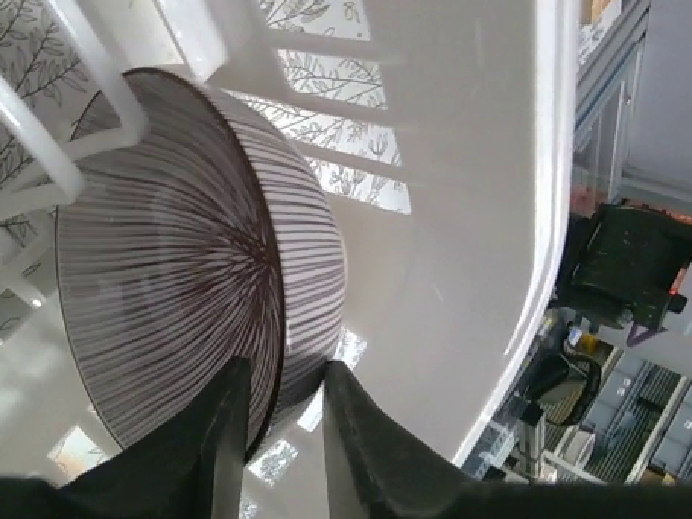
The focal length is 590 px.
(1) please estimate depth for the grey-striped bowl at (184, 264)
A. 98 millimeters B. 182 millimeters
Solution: B
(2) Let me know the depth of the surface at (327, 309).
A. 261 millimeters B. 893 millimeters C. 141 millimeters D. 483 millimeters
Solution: C
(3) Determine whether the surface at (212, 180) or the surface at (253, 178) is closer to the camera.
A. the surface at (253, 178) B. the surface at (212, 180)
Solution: A
